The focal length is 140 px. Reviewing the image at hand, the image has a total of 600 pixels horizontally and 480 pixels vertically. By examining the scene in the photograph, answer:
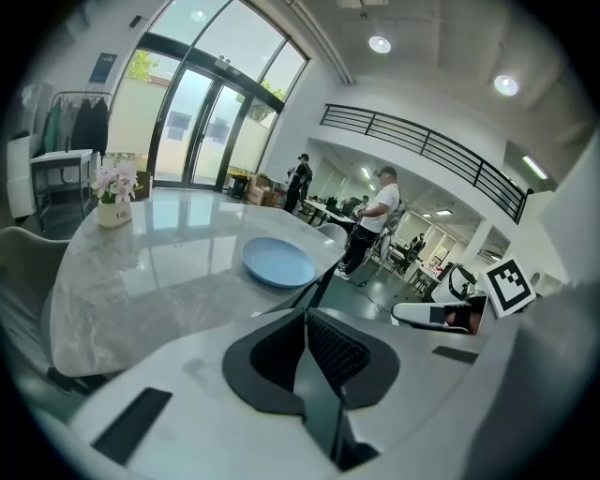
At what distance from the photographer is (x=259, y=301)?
312mm

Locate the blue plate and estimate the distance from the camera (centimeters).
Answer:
(277, 262), 48.3 centimeters

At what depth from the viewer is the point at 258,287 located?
13.74 inches

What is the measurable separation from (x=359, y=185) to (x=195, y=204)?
6656 mm

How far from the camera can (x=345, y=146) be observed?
3415 millimetres

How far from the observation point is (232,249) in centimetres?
43.7

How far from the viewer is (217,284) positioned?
30.0 cm

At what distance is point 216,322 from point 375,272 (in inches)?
123.42

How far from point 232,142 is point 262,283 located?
3548 millimetres

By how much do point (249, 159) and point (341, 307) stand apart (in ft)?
12.460

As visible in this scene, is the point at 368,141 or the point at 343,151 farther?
the point at 343,151

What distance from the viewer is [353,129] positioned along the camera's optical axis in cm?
325.6

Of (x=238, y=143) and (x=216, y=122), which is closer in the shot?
(x=216, y=122)

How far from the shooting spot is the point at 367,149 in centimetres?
310.7

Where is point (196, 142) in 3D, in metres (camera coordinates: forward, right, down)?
(2.065, -2.085, -1.925)

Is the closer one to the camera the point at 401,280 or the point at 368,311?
the point at 368,311

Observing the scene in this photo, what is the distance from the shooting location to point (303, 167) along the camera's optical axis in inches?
128.90

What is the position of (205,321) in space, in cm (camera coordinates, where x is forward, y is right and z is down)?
(21.4, -18.2, 15.3)
